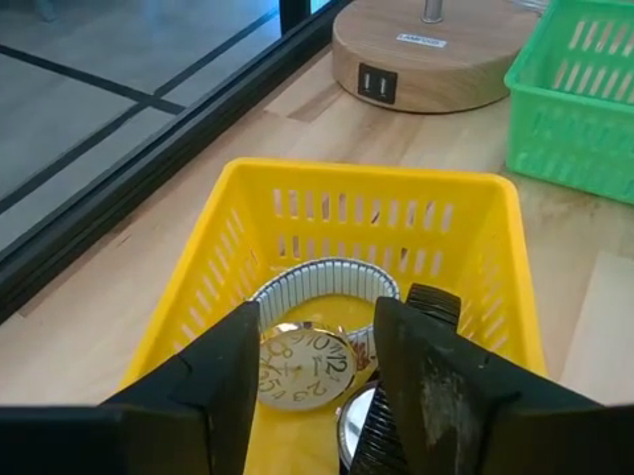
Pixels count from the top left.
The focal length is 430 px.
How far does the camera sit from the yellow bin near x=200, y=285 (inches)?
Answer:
6.0in.
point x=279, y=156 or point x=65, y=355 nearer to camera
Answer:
Point x=65, y=355.
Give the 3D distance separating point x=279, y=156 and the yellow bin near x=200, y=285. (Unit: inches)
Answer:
5.5in.
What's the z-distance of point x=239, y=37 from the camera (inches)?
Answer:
90.5in.
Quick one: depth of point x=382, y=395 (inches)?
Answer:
5.3in.
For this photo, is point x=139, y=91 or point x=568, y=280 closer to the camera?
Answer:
Point x=568, y=280.
